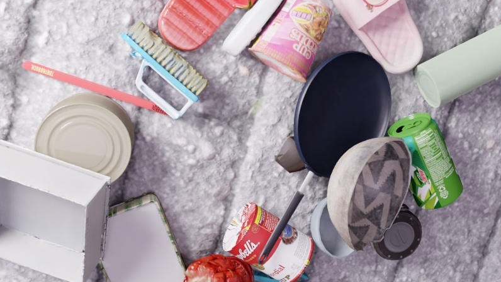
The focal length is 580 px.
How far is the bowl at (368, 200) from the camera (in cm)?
87.4
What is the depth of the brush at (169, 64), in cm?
81.8
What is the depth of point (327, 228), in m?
0.925
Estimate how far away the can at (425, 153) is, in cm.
94.8
